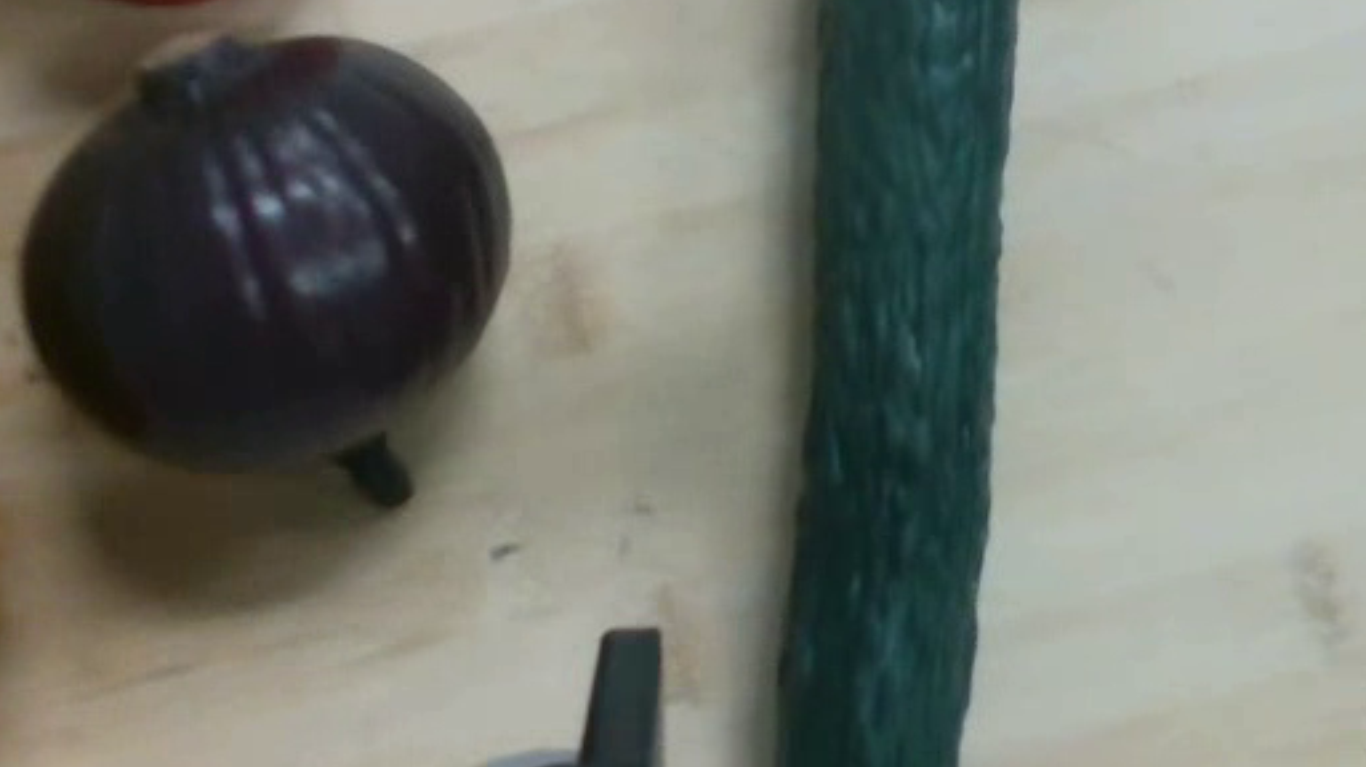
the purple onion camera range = 9.8 inches
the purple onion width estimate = 2.8 inches
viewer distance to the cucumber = 11.1 inches
